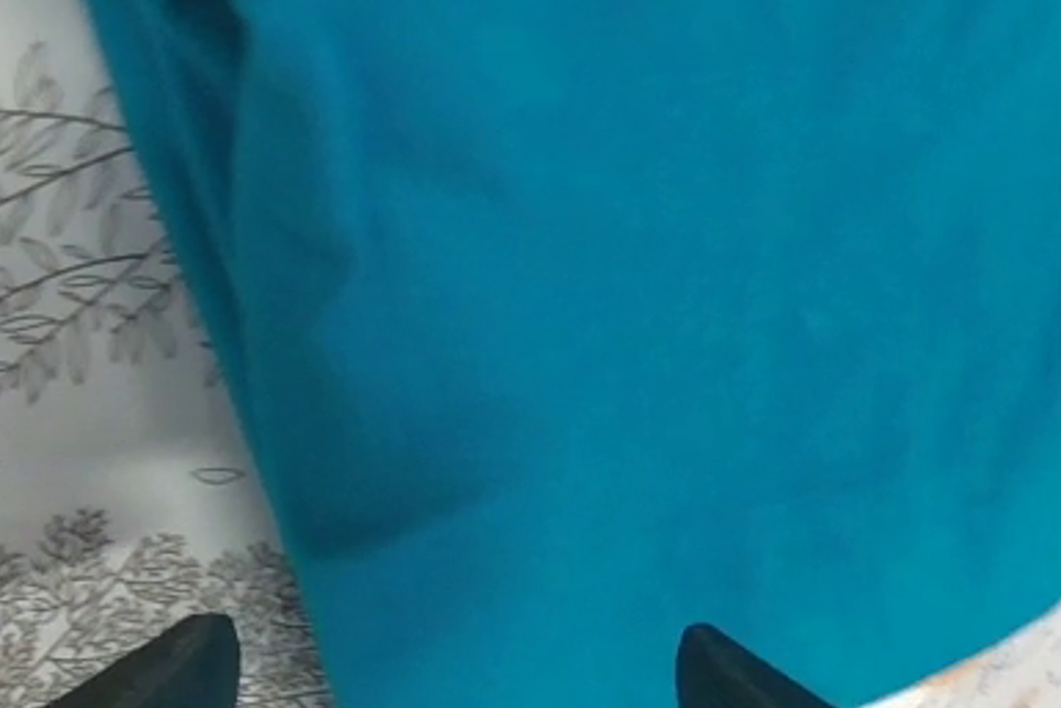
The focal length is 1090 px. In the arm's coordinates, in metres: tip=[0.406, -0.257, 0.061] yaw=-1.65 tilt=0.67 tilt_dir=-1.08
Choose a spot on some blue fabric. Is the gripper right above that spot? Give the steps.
Blue fabric: pixel (734, 235)
Where the gripper would land: (376, 577)
Gap right in the image ≈ 0.063 m
Gap up in the image ≈ 0.043 m
Image right, in the arm's axes = (cos(yaw), sin(yaw)) = (cos(-1.65), sin(-1.65)) = (-0.079, -0.997)
Image up, in the arm's axes = (-sin(yaw), cos(yaw)) = (0.997, -0.079)
Move = gap right × image right + gap up × image up = 0.063 × (-0.079, -0.997) + 0.043 × (0.997, -0.079) = (0.038, -0.066) m
Target = tip + move = (0.406, -0.257) + (0.038, -0.066) = (0.444, -0.323) m
Length of the move = √(0.038² + (-0.066)²) = 0.076 m
Lined up (within 0.02 m)? 0.076 ≥ 0.02, so no
